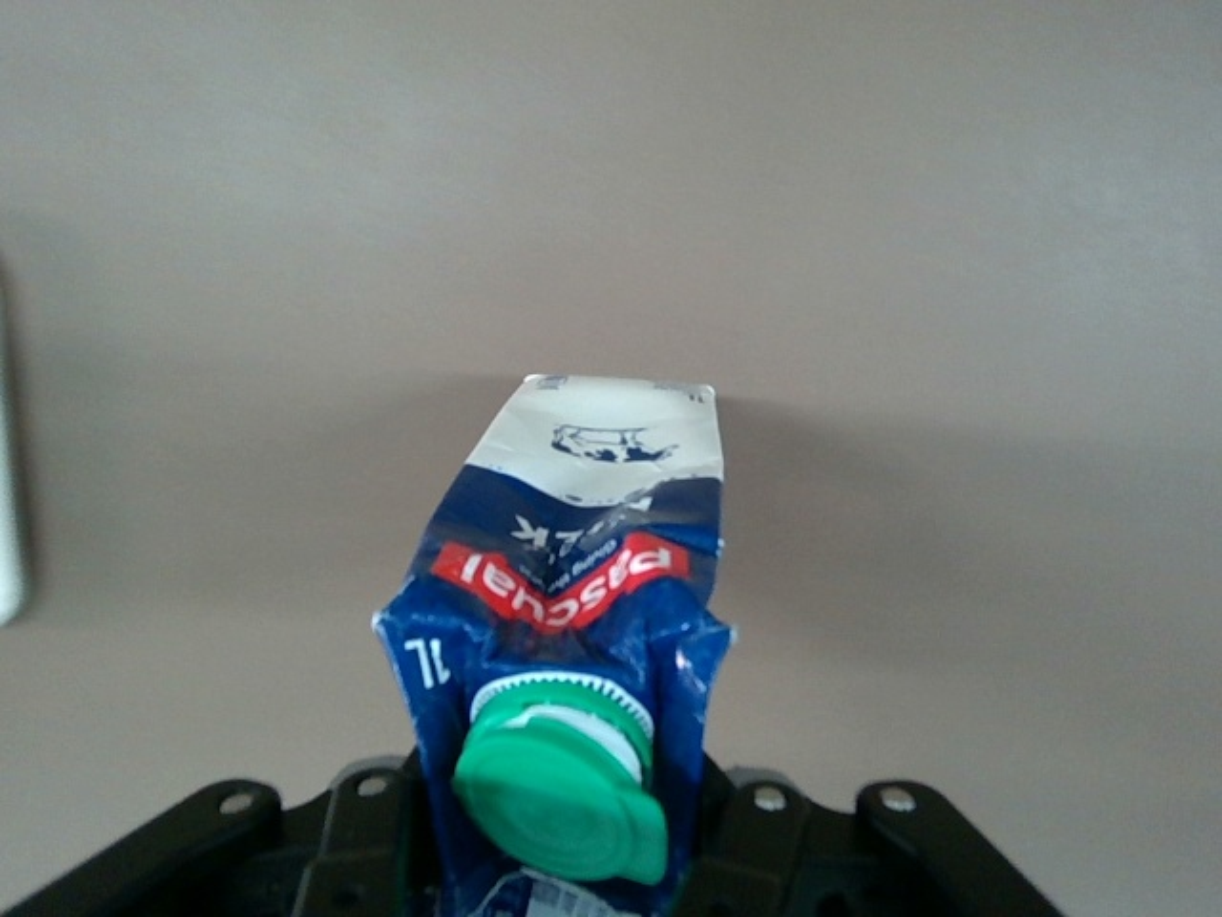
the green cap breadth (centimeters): 3.3
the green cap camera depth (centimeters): 11.9
